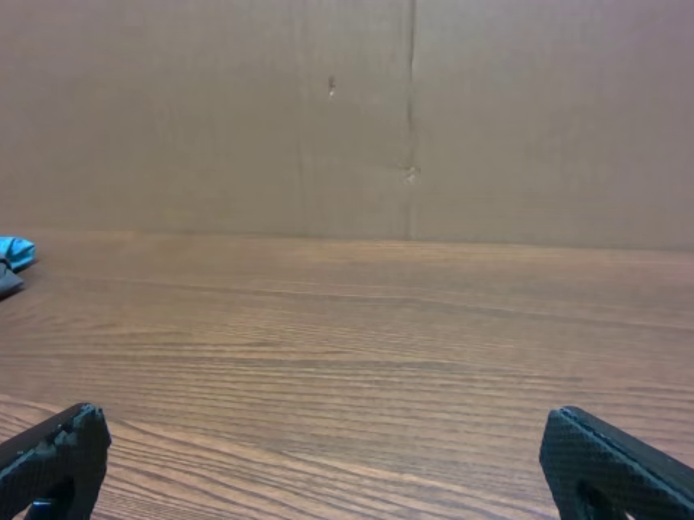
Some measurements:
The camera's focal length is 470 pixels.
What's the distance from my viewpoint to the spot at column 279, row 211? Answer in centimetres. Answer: 67.8 centimetres
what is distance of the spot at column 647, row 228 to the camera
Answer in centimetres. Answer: 56.9 centimetres
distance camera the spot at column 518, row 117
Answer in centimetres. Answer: 55.2 centimetres
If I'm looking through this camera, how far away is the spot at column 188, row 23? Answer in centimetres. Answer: 59.4 centimetres
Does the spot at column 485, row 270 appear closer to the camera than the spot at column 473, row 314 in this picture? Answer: No
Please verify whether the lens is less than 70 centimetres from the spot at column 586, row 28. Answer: Yes
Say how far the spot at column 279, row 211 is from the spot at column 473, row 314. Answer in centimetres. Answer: 32.8 centimetres
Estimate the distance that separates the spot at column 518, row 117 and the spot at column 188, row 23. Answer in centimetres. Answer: 43.0 centimetres
